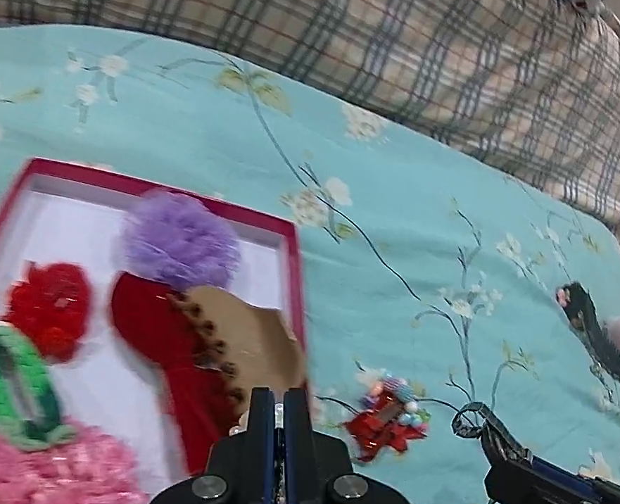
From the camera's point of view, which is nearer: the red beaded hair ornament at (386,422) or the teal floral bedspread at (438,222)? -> the red beaded hair ornament
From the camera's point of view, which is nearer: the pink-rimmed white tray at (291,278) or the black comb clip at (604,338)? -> the pink-rimmed white tray
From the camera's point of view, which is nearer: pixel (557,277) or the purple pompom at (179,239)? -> the purple pompom at (179,239)
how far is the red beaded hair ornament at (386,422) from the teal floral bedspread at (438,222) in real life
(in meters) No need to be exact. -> 0.24 m
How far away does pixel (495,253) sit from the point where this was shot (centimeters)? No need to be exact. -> 45 cm
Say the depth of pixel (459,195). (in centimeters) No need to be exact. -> 49 cm
